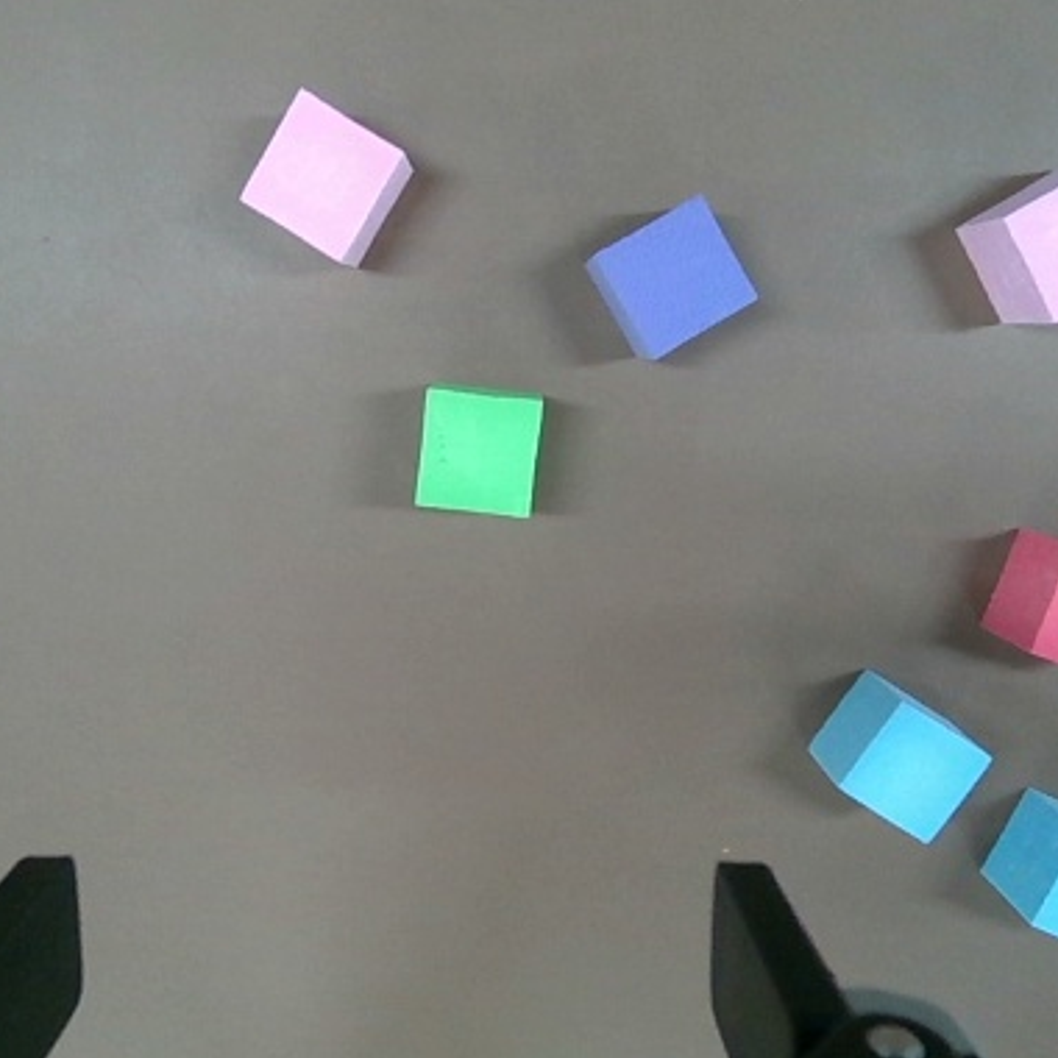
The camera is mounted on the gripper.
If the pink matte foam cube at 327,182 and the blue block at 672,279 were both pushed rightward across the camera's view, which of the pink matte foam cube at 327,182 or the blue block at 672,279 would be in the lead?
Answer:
the blue block
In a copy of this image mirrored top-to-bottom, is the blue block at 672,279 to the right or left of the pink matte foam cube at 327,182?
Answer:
right
